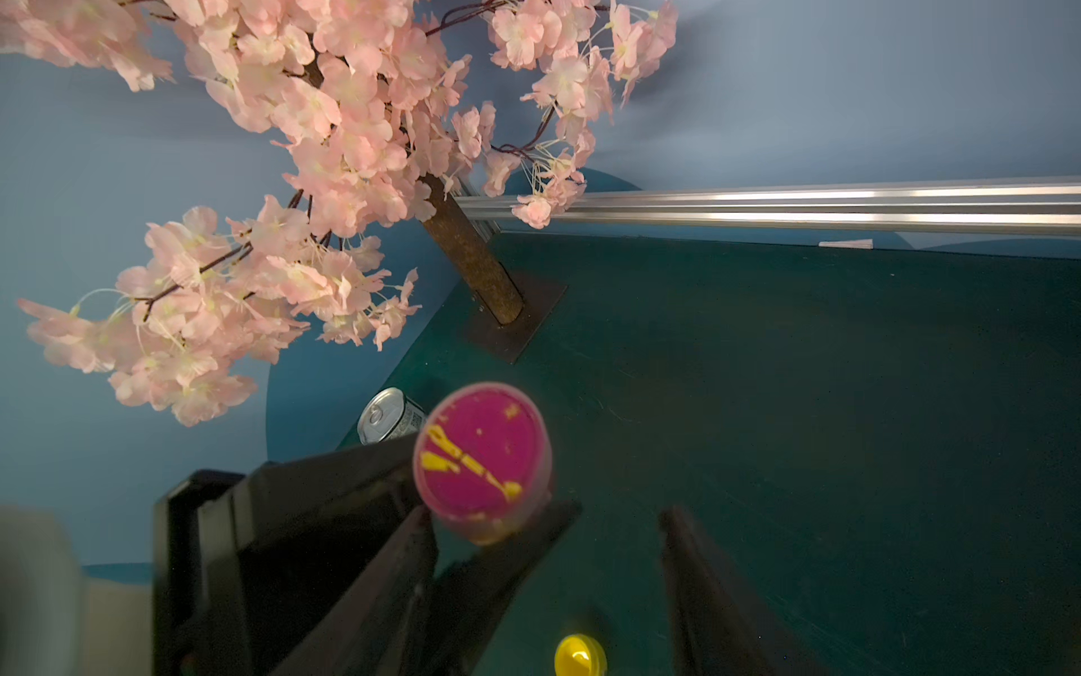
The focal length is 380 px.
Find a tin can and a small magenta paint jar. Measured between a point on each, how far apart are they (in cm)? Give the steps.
Tin can: pixel (392, 416), depth ≈ 50.0 cm
Small magenta paint jar: pixel (482, 452), depth ≈ 9.0 cm
Gap across the image ≈ 20.6 cm
Depth gap = 50.0 - 9.0 = 41.0 cm
Straight-line distance = √(gap across the image² + depth gap²) = √(20.6² + 41.0²) = 45.9 cm
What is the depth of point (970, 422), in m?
0.295
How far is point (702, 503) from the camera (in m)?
0.340
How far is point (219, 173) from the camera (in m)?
0.478
